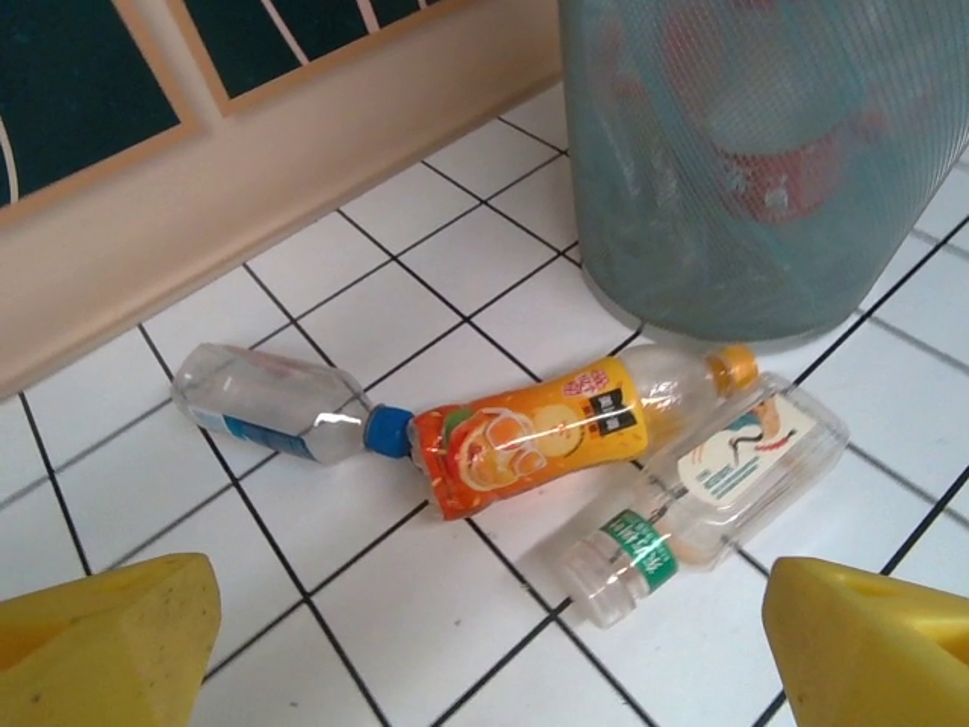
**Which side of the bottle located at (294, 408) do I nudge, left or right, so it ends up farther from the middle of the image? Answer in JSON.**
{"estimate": "right"}

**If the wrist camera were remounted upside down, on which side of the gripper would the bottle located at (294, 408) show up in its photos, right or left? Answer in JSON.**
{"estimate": "right"}

